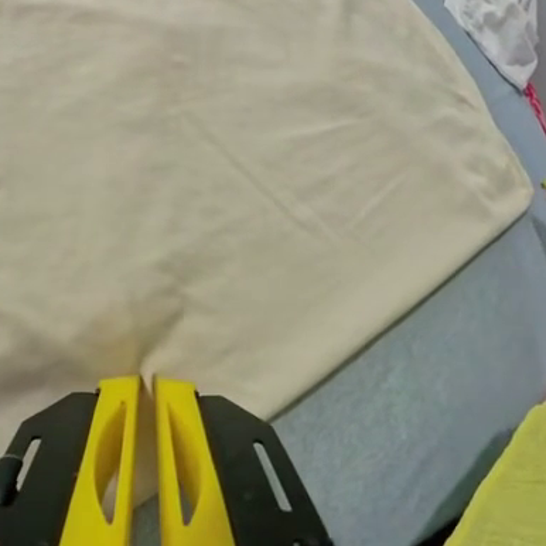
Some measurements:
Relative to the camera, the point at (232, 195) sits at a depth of 8.4 inches.
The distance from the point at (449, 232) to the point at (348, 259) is 5.1 inches.
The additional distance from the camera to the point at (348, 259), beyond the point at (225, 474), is 6.8 inches.
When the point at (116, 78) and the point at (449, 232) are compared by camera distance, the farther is the point at (449, 232).
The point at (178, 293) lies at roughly 7.1 inches from the camera.
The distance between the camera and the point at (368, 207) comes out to 11.0 inches.
